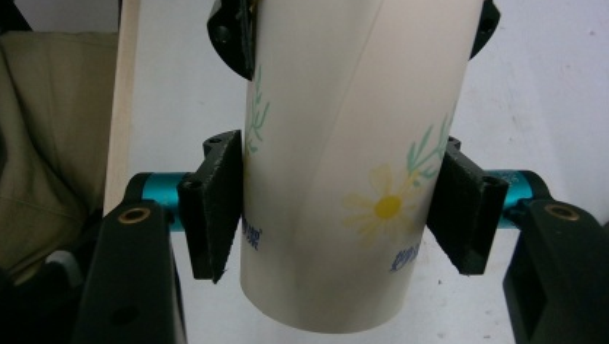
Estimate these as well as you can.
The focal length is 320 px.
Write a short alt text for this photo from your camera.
A pale cylinder with a yellow flower design is held between two black gripper jaws.

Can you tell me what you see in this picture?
A whitish cylinder printed with a yellow flower, green sprigs and blue lettering sits between black gripper pads with teal fittings, over a light surface with brownish fabric off to the left.

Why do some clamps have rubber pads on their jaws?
The pads improve grip and help keep the clamp from marking the workpiece.

Which one is closer to the lens, the cup seen at x=329, y=105 or the spot at pixel x=29, y=53, in this image? Return JSON.
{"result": "cup seen at x=329, y=105"}

The spot at pixel x=252, y=194 is how far from the camera (centimeters)? Return JSON.
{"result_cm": 7.5}

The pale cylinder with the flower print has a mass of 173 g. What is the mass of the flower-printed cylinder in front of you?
173 g

